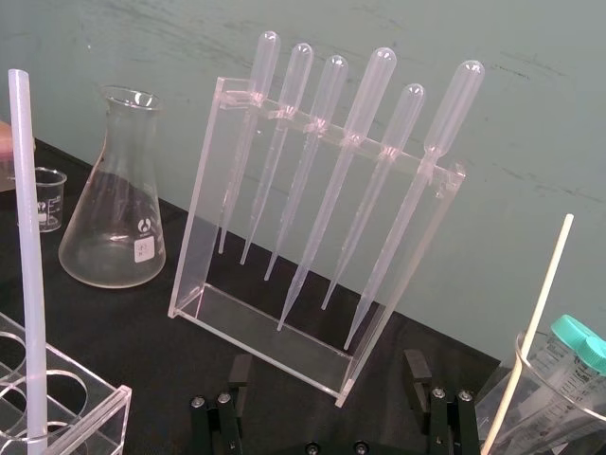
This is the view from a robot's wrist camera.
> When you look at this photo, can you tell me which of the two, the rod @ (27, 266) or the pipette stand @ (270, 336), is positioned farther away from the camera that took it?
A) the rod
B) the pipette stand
B
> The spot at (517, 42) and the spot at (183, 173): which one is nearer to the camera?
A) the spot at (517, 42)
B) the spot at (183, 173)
A
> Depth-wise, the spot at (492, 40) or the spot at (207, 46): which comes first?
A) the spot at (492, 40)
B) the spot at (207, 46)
A
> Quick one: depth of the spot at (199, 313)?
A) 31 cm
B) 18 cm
A
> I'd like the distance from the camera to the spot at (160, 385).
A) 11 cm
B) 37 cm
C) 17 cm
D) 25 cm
D
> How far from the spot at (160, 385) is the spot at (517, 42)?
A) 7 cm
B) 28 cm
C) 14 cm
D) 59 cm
D
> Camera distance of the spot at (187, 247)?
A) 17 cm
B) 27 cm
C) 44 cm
B
